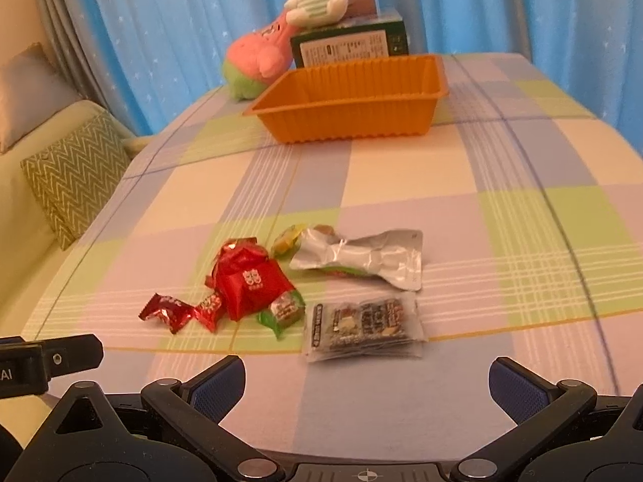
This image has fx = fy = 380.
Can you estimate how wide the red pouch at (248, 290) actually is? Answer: Approximately 3.5 centimetres.
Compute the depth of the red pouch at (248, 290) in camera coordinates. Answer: Approximately 28.9 centimetres.
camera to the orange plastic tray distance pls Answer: Approximately 41.6 centimetres.
